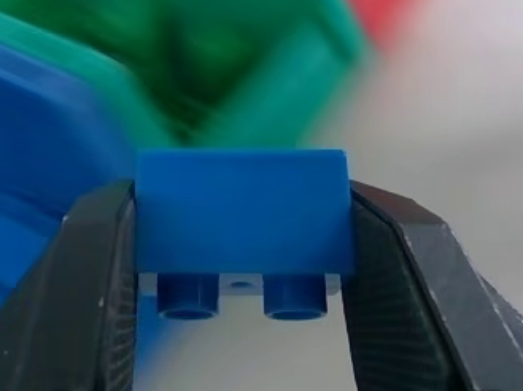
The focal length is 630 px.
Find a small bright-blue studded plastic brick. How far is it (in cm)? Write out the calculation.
Pixel: (231, 220)
Opposite edges: (244, 151), (244, 291)
Apparent size = 291 - 151 = 140 px
True size: about 2.2 cm
Depth = focal length * true size / apparent size = 630 * 2.2 / 140 = 9.9 cm
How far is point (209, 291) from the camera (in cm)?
9.6
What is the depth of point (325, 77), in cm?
23.3
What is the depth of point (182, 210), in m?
0.096
